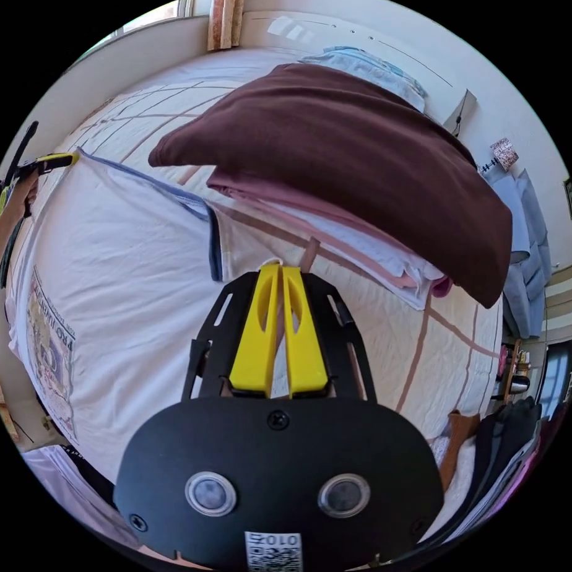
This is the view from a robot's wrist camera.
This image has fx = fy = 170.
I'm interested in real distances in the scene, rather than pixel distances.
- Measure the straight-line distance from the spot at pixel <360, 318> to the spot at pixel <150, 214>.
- 10.9 inches
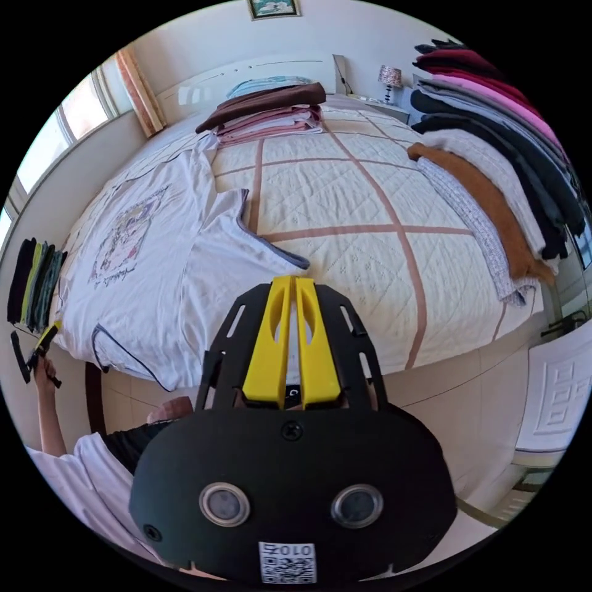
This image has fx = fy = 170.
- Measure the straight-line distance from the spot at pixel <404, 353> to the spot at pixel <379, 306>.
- 2.8 inches
